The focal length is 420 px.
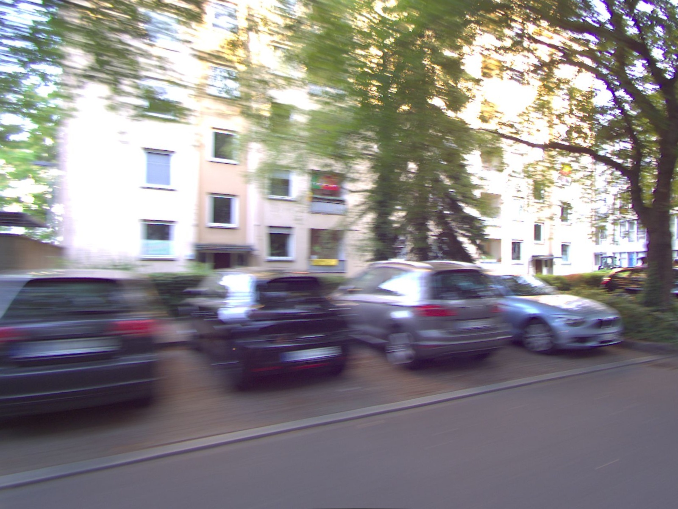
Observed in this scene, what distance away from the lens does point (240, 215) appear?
63.2 feet

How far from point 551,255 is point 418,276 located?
26.6 m

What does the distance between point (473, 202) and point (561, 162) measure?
16.5ft

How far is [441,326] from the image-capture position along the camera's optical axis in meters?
5.81

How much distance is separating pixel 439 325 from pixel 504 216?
76.0 feet

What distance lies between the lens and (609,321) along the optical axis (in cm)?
694

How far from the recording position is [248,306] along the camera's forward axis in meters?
4.96

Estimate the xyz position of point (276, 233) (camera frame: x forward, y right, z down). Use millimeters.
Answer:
(23742, -3482, -1113)

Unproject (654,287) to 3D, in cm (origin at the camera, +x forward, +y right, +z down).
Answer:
(877, 691, 70)

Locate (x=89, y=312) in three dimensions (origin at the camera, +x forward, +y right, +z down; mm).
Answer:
(3930, -2266, 512)

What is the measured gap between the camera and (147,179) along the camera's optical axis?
1749cm

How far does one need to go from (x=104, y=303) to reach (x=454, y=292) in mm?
4326

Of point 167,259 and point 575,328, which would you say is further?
point 167,259

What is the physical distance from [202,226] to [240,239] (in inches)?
66.7

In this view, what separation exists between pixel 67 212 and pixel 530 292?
16139mm

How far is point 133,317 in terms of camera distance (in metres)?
4.02

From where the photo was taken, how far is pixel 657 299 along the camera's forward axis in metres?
8.73

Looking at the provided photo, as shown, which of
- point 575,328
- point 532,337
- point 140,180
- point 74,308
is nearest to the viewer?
point 74,308

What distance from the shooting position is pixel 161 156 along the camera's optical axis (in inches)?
698

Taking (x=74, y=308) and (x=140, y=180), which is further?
(x=140, y=180)

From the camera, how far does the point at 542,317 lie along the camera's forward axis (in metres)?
7.06

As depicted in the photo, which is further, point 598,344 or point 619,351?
point 598,344

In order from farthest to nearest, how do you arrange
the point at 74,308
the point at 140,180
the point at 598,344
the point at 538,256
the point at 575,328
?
the point at 538,256, the point at 140,180, the point at 598,344, the point at 575,328, the point at 74,308
